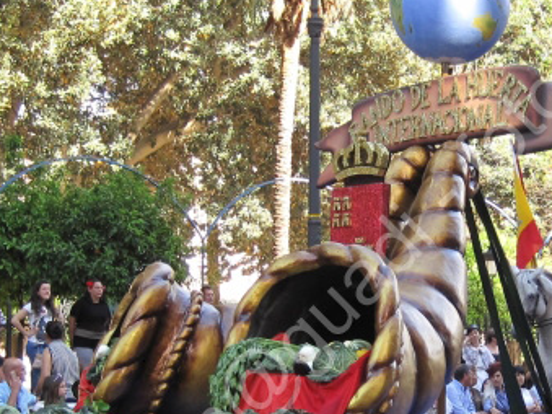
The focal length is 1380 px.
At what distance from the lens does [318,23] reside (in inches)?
739

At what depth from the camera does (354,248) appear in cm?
949

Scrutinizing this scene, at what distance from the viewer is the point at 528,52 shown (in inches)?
1695

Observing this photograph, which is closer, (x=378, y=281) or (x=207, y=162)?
(x=378, y=281)

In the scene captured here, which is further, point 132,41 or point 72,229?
point 132,41

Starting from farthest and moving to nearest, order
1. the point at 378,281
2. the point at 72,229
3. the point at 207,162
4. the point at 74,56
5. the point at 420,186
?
the point at 207,162, the point at 74,56, the point at 72,229, the point at 420,186, the point at 378,281

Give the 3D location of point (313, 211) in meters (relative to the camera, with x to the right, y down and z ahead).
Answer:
(0.49, 0.05, 18.06)

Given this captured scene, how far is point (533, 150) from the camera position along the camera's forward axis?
11580mm

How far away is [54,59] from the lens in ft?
110

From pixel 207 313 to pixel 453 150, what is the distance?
8.67ft

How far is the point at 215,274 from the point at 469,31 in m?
32.7

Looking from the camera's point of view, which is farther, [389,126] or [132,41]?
[132,41]

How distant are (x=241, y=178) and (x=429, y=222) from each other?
29.2 meters

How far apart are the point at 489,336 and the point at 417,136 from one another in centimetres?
897

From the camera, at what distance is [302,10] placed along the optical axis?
28965mm

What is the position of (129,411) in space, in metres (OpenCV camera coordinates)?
(-1.05, 1.47, 10.00)

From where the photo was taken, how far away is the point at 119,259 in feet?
79.0

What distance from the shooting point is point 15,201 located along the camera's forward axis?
2555 cm

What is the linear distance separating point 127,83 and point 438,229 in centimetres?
2941

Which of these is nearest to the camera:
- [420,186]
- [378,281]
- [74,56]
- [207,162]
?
[378,281]

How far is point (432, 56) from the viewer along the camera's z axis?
39.6 ft

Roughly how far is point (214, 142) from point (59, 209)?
49.0 ft

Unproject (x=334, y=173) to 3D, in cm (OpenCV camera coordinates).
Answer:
(51, -29, 1215)
